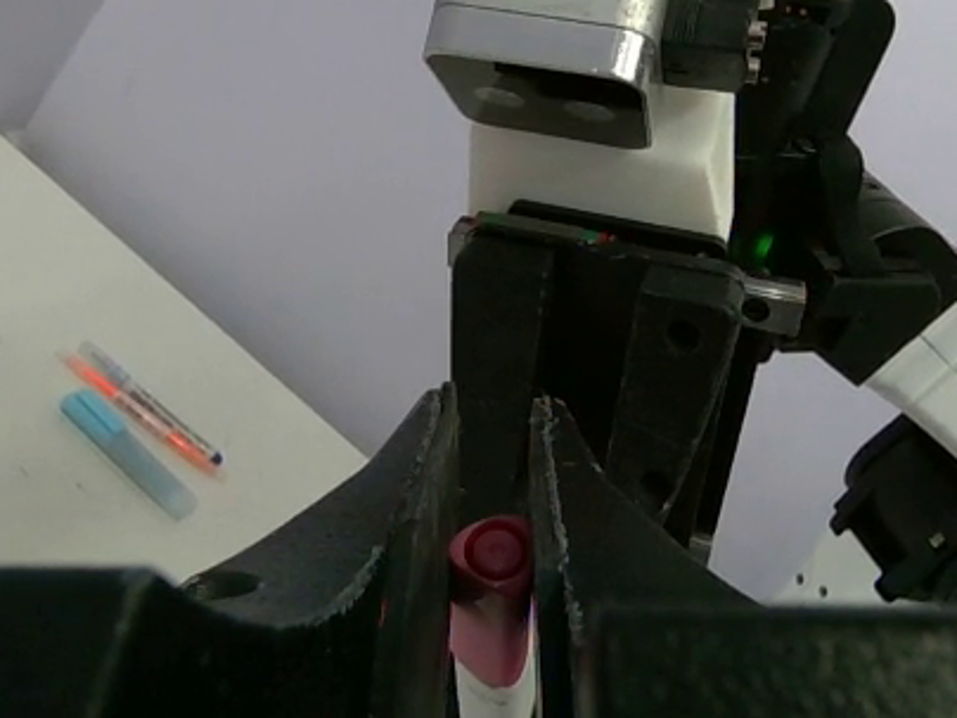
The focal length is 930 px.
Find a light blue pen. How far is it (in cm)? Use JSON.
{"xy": [95, 418], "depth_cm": 65.6}
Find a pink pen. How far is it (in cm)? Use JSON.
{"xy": [489, 550], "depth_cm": 12.9}
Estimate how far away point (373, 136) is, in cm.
84.1
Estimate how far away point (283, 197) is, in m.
0.87
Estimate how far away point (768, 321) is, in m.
0.20
